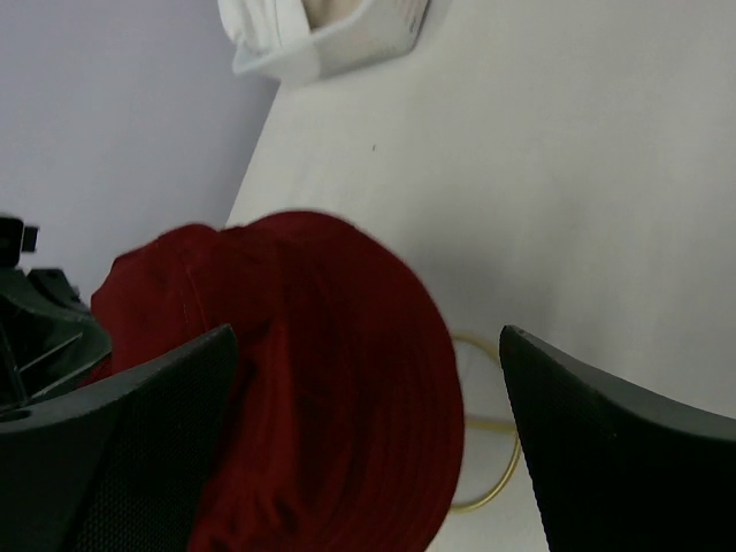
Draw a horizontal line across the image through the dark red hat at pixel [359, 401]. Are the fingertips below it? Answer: No
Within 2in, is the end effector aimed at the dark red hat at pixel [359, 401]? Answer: No
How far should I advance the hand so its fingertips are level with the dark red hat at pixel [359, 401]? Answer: 0.5cm
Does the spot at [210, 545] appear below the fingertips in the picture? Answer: Yes
